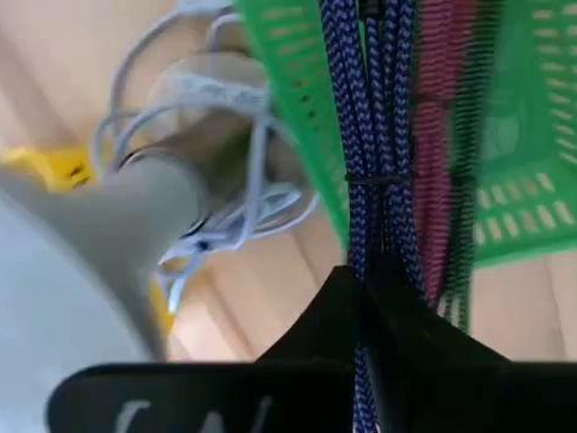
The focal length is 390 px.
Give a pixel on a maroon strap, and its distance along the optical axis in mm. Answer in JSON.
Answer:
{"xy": [438, 108], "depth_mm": 129}

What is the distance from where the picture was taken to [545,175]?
175 millimetres

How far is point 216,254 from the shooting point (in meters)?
0.27

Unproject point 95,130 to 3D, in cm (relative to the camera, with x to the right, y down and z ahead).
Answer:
(-11.1, -5.0, 23.5)

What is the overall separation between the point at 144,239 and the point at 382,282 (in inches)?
2.57

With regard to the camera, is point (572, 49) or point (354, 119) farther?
point (572, 49)

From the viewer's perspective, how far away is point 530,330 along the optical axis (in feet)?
0.74

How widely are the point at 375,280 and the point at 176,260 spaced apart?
14.1 cm

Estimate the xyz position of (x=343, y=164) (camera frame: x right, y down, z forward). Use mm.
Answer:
(24, -23, 171)

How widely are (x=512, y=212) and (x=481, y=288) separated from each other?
7.2cm

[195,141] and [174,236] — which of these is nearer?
[174,236]

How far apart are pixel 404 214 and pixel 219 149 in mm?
97

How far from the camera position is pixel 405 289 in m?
0.09

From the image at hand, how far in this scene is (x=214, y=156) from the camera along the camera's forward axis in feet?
0.54

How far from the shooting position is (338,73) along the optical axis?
9.5 cm

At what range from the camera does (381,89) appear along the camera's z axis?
0.10 metres

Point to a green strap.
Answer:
[475, 143]

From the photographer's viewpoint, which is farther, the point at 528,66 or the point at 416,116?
the point at 528,66

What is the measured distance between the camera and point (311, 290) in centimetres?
25.8
